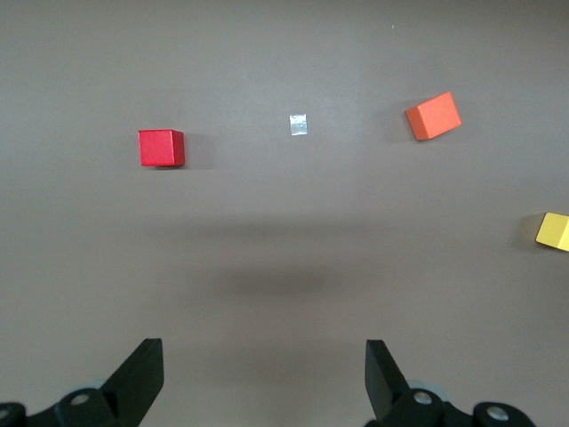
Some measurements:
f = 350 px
point [475, 316] depth (from camera)	22.7 inches
point [267, 401] depth estimate	23.6 inches
d_depth(point [433, 278], point [158, 389])	16.3 inches
camera-to-point [335, 258] distance	21.9 inches
point [327, 235] distance to camera	21.6 inches
point [92, 31] observed depth	19.4 inches
